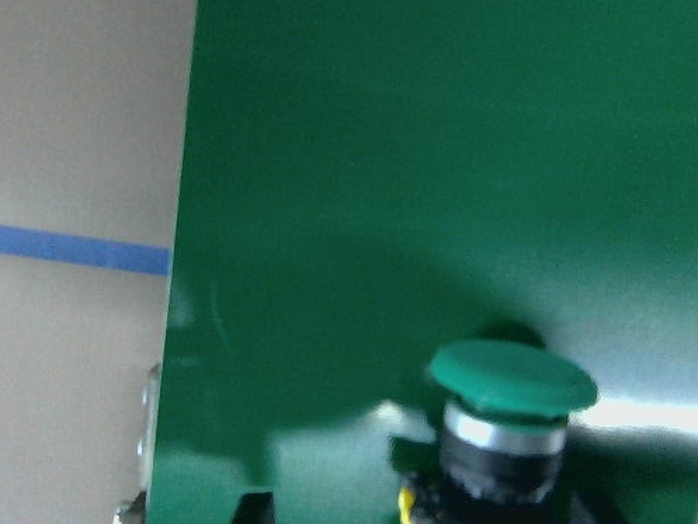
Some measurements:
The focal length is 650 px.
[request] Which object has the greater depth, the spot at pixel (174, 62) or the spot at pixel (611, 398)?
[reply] The spot at pixel (174, 62), I'd say.
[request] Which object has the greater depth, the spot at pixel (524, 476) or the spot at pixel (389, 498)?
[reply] The spot at pixel (389, 498), I'd say.
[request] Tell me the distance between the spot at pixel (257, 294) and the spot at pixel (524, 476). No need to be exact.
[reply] Roughly 0.08 m.
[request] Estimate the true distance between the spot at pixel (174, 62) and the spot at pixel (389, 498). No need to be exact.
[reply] approx 0.16 m
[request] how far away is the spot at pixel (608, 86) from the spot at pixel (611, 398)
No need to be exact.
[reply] Just about 0.08 m.
